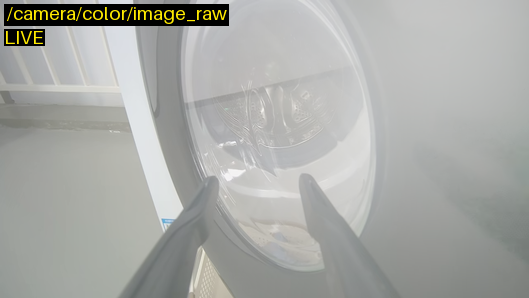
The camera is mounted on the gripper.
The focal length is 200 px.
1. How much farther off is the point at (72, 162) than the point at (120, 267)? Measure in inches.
14.0
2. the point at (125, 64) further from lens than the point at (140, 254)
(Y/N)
N
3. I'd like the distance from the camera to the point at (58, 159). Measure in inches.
35.0
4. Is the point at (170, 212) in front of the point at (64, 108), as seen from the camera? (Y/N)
Y
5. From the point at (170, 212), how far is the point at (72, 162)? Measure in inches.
28.8
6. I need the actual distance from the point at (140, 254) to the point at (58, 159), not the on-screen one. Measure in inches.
28.6
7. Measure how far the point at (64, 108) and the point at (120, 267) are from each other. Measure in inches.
46.5
